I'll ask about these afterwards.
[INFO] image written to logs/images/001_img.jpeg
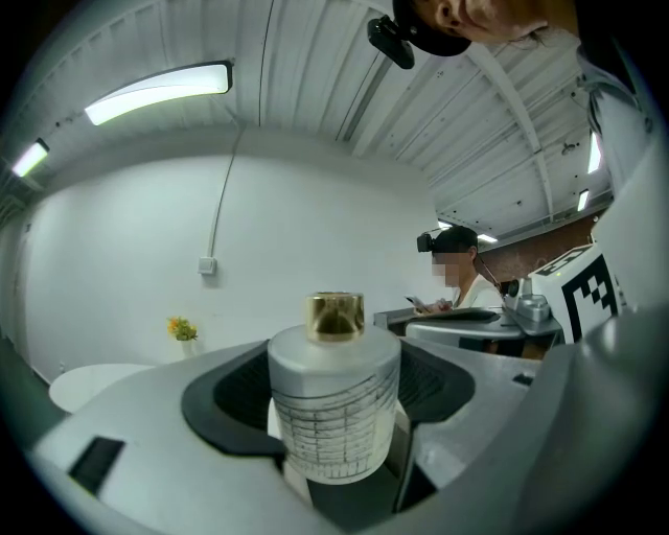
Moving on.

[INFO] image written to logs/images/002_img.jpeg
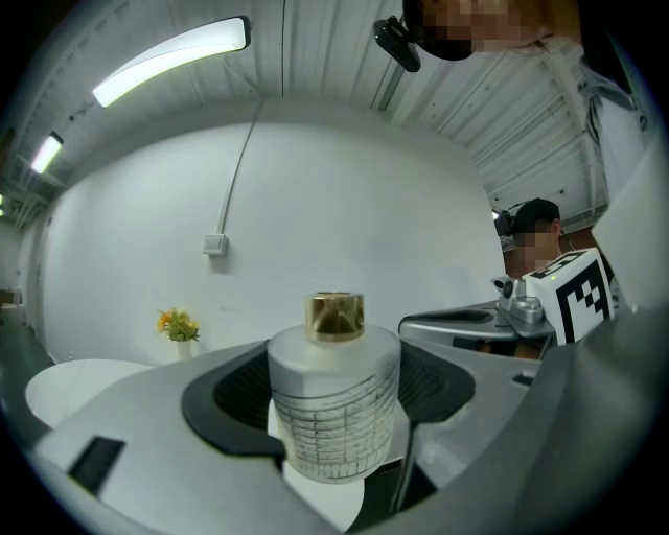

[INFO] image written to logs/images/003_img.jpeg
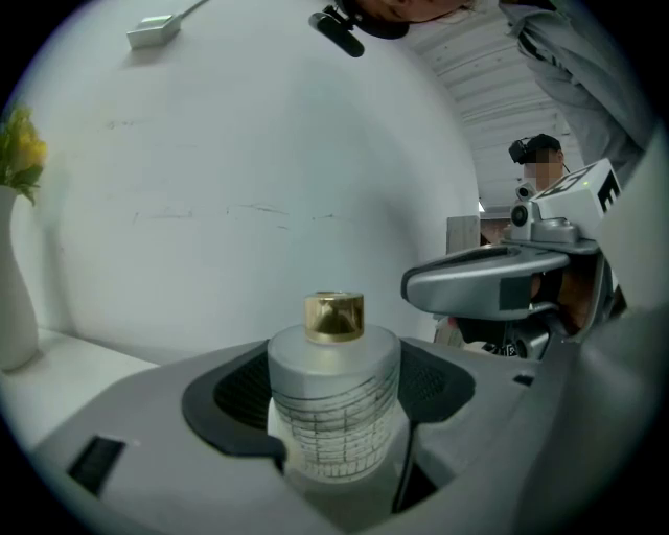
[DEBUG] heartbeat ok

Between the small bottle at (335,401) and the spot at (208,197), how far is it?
26 cm
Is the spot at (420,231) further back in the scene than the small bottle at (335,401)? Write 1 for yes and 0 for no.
1
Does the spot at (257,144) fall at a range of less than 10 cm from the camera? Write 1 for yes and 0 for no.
0
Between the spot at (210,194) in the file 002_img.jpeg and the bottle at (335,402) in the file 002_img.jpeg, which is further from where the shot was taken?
the spot at (210,194) in the file 002_img.jpeg
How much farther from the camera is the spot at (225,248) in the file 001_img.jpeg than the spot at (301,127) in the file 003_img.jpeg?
57 cm
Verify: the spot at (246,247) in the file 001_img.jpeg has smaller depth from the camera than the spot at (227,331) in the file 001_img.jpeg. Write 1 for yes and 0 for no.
0
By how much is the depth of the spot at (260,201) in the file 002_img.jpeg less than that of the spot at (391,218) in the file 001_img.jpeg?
62 cm
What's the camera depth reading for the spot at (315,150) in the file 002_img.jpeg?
77 cm
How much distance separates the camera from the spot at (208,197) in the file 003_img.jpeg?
17 cm
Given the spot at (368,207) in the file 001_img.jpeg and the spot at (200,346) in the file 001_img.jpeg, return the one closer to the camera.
the spot at (200,346) in the file 001_img.jpeg
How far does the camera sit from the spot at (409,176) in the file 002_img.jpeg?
88 cm
